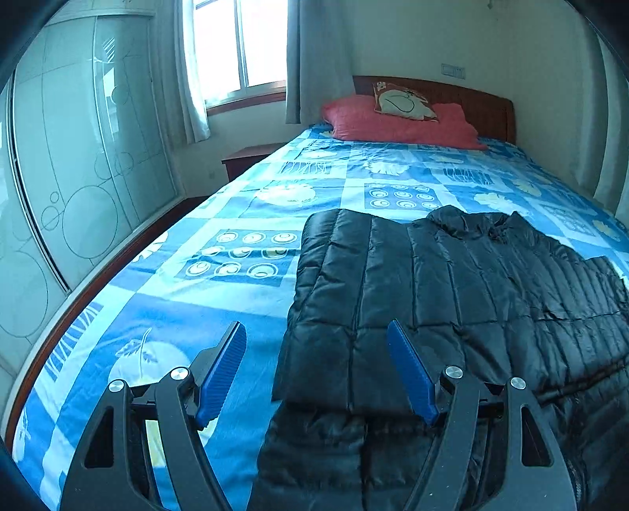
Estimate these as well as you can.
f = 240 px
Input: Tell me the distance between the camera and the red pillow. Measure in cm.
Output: Roughly 98.1 centimetres.
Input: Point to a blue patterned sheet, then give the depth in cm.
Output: column 220, row 220, 42.5 centimetres
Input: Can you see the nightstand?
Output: Yes.
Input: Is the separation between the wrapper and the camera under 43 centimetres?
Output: Not visible.
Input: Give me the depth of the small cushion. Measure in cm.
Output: Roughly 96.9 centimetres.
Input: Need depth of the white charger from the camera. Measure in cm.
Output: Not in the image.
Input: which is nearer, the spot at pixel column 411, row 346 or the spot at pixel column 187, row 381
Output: The spot at pixel column 187, row 381.
